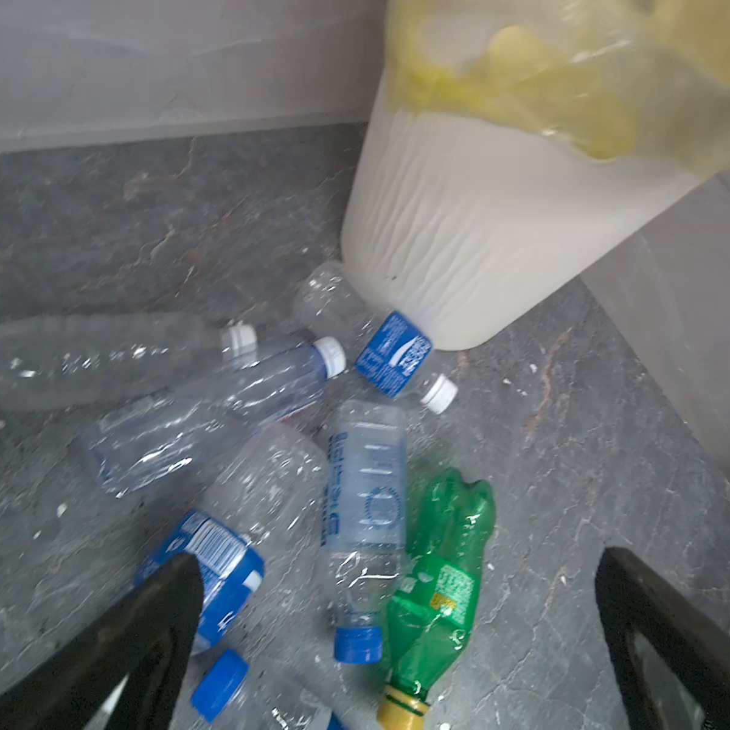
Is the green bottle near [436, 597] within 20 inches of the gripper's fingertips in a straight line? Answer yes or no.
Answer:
Yes
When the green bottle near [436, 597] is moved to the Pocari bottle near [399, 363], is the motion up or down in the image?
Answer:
Up
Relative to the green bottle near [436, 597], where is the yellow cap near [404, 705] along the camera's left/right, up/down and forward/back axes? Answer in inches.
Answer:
Left: 0.9 inches; down: 2.1 inches; back: 0.8 inches
